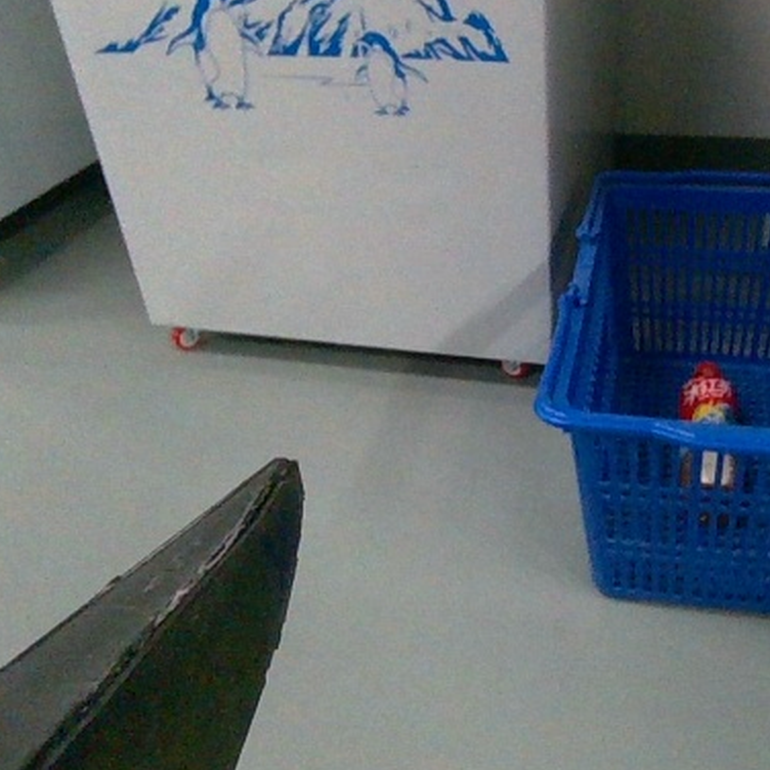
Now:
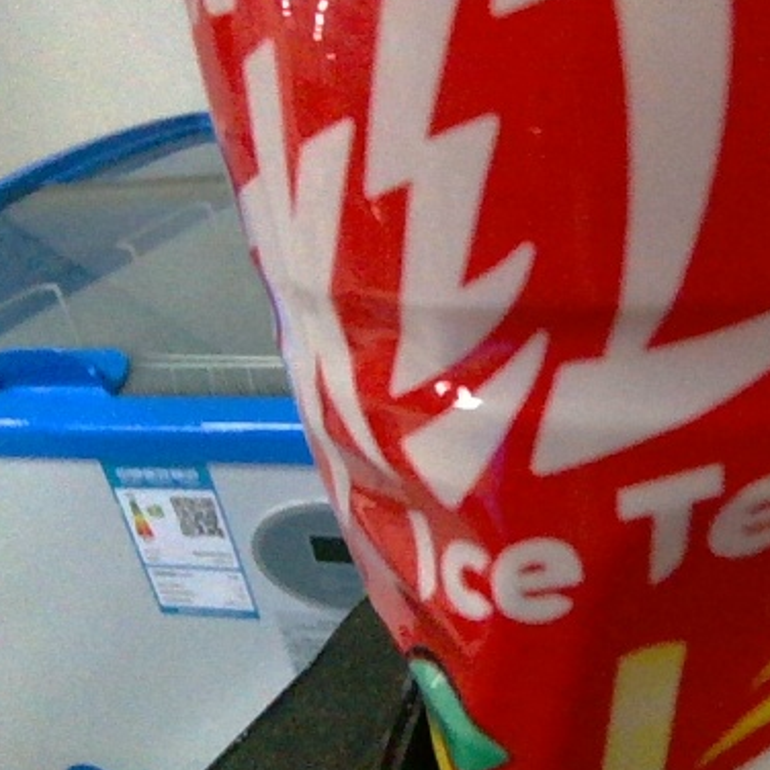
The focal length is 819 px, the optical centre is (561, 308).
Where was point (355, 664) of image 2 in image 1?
on the gripper
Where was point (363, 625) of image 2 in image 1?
on the gripper
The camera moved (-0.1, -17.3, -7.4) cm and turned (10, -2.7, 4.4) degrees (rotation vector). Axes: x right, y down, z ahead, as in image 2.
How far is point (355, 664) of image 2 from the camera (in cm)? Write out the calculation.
In image 1: it moves with the camera, so can't triangulate
Depth: about 6.9 cm
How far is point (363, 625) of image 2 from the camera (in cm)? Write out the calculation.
In image 1: it moves with the camera, so can't triangulate
Depth: about 7.3 cm
